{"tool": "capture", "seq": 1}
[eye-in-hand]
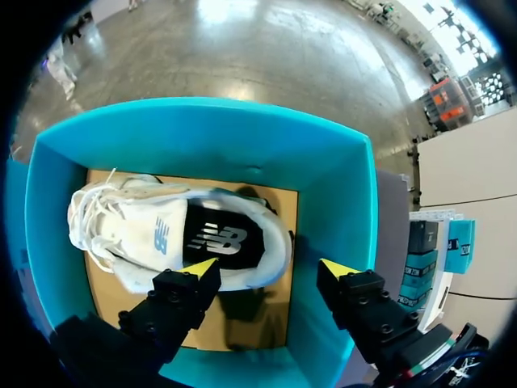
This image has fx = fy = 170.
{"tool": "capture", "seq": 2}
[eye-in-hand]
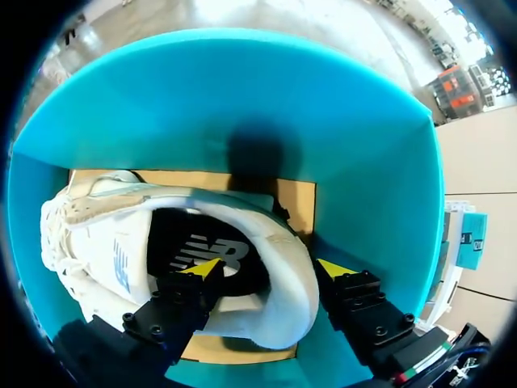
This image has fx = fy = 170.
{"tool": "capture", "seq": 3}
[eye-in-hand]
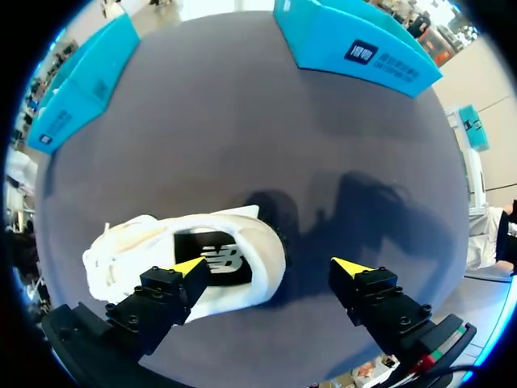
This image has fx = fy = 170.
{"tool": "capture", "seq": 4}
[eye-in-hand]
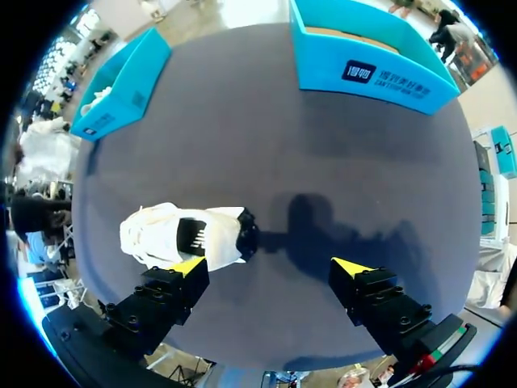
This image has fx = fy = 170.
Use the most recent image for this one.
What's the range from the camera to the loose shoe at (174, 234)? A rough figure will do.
Around 0.20 m
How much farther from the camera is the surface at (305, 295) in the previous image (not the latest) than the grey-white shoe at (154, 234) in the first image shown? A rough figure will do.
0.10 m
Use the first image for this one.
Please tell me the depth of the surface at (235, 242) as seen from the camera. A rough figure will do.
Around 0.17 m
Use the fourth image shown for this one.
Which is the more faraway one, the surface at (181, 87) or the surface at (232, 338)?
The surface at (181, 87)
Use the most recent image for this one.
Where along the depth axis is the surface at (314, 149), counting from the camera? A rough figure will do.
Around 0.28 m
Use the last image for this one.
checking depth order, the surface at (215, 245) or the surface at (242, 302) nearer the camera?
The surface at (215, 245)
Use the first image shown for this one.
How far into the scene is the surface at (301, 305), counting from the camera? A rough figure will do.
Around 0.19 m
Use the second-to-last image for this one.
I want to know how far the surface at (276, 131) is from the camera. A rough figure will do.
Around 0.22 m
